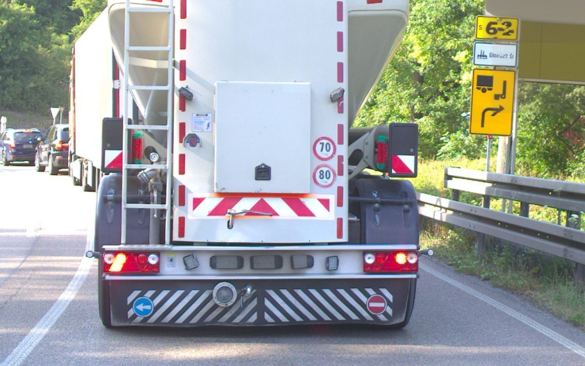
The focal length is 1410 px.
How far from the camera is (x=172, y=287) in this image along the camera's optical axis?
1076 cm

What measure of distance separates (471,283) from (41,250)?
6384mm

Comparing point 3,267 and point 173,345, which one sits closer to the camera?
point 173,345

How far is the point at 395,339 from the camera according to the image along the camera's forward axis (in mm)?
11049

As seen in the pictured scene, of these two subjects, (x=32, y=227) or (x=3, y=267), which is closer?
(x=3, y=267)

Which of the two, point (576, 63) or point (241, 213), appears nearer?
point (241, 213)

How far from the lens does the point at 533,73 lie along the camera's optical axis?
2123cm

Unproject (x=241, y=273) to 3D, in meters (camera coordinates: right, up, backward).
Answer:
(-0.38, -0.68, -10.75)

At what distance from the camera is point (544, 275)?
1538cm

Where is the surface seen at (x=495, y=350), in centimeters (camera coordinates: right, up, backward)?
(151, -124, -1052)

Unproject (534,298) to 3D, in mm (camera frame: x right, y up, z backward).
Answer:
(2346, -1115, -13689)

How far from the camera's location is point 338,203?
35.4 ft

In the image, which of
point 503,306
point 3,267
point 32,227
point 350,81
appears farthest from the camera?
point 32,227

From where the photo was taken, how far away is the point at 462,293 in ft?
46.9

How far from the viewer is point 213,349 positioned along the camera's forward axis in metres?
10.4

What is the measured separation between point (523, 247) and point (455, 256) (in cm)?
147

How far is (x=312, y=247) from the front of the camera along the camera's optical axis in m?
12.8

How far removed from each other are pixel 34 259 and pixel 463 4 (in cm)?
1292

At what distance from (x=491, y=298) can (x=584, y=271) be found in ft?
3.33

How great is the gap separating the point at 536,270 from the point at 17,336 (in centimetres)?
625

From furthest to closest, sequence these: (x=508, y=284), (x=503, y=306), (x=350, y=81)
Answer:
(x=508, y=284) → (x=503, y=306) → (x=350, y=81)

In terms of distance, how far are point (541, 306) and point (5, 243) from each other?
9.35 metres

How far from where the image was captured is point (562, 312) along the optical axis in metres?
12.6
